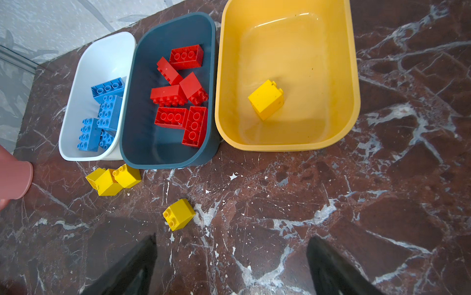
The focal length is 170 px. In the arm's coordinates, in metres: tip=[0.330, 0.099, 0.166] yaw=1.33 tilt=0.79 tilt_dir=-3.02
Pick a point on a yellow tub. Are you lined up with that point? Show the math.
Yellow tub: pixel (287, 42)
Spot straight below the gripper: (267, 215)
Offset right in the image ≈ 0.047 m
Offset up in the image ≈ 0.260 m
Image right, in the arm's axes = (cos(yaw), sin(yaw)) = (cos(1.33), sin(1.33)) = (0.238, 0.971)
Image up, in the arm's axes = (-sin(yaw), cos(yaw)) = (-0.971, 0.238)
Move = offset right × image right + offset up × image up = 0.047 × (0.238, 0.971) + 0.260 × (-0.971, 0.238) = (-0.241, 0.108) m
New position = tip + move = (0.330, 0.099) + (-0.241, 0.108) = (0.089, 0.207) m
Distance to move = √((-0.241)² + 0.108²) = 0.264 m
Lined up (within 0.02 m)? 0.264 ≥ 0.02, so no
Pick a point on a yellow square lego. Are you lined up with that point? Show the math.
Yellow square lego: pixel (126, 175)
Spot straight below the gripper: (267, 215)
Offset right in the image ≈ -0.249 m
Offset up in the image ≈ 0.058 m
Image right, in the arm's axes = (cos(yaw), sin(yaw)) = (cos(1.33), sin(1.33)) = (0.238, 0.971)
Image up, in the arm's axes = (-sin(yaw), cos(yaw)) = (-0.971, 0.238)
Move = offset right × image right + offset up × image up = -0.249 × (0.238, 0.971) + 0.058 × (-0.971, 0.238) = (-0.116, -0.228) m
New position = tip + move = (0.330, 0.099) + (-0.116, -0.228) = (0.214, -0.129) m
Distance to move = √((-0.116)² + (-0.228)²) = 0.256 m
Lined up (within 0.02 m)? 0.256 ≥ 0.02, so no
